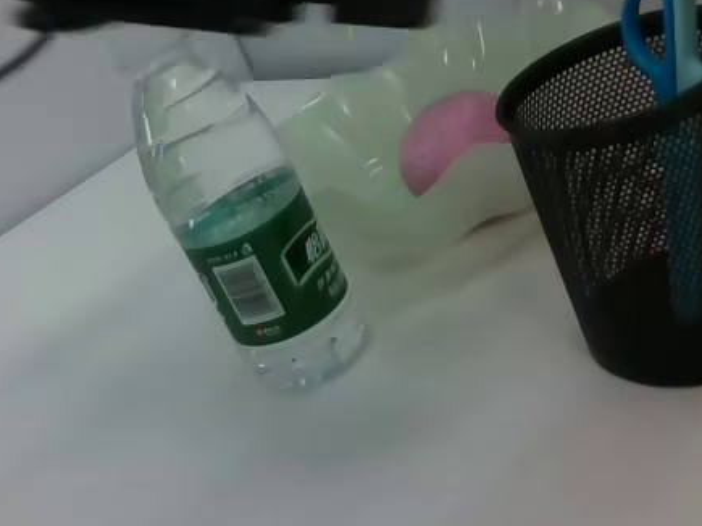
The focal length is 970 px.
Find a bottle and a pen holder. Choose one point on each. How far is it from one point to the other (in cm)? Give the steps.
Bottle: at (250, 257), depth ≈ 40.6 cm
Pen holder: at (652, 217), depth ≈ 30.9 cm
Gap in the image plane ≈ 12.8 cm
Depth gap = 40.6 - 30.9 = 9.7 cm
Straight-line distance = √(gap in the image plane² + depth gap²) = √(12.8² + 9.7²) = 16.1 cm
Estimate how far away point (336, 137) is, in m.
0.61
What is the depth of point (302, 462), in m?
0.40
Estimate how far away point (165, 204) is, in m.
0.41
